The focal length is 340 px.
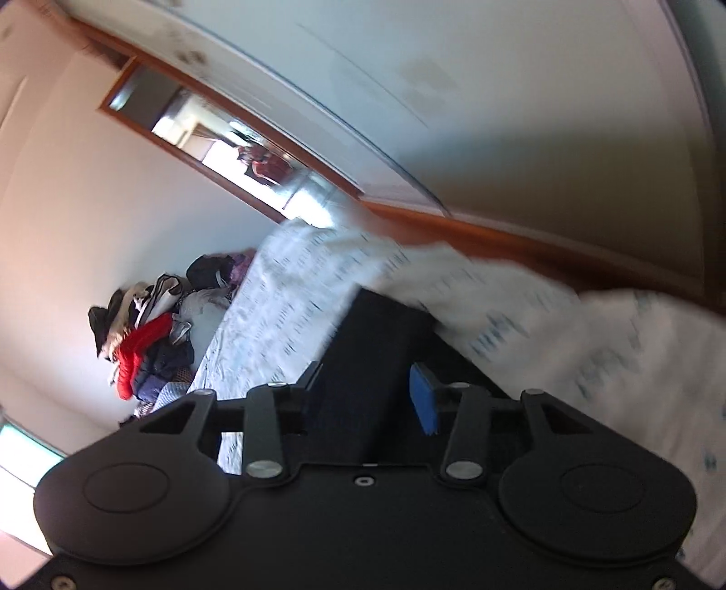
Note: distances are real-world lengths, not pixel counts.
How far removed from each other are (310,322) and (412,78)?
374 millimetres

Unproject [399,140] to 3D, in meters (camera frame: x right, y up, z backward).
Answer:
(0.075, 0.330, -0.671)

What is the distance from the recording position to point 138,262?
2.216 m

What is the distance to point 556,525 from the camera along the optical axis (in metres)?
0.037

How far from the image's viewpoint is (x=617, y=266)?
17.93 inches

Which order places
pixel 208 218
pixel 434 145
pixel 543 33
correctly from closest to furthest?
pixel 543 33
pixel 434 145
pixel 208 218

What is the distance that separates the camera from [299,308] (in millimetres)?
342

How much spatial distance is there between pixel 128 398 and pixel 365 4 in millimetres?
2619

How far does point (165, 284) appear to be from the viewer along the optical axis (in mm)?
2164

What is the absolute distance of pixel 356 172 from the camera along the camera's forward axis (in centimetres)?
125.9

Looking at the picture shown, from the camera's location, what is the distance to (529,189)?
0.507 metres

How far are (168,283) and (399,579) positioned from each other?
8.548ft

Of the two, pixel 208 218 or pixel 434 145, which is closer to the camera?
pixel 434 145

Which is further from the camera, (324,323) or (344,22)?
(344,22)

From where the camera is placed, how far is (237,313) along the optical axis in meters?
0.603

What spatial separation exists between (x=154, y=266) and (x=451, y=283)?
2.671m

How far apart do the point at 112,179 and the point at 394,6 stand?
8.670 ft

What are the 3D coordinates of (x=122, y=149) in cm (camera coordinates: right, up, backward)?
(-185.1, 110.1, -192.0)

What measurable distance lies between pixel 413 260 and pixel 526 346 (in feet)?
0.464

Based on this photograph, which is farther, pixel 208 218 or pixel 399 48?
pixel 208 218

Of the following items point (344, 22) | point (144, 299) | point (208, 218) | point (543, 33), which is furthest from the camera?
point (208, 218)

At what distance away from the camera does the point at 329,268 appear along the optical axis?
0.330m

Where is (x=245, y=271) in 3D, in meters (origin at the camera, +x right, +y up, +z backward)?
(-0.834, 0.158, -2.262)
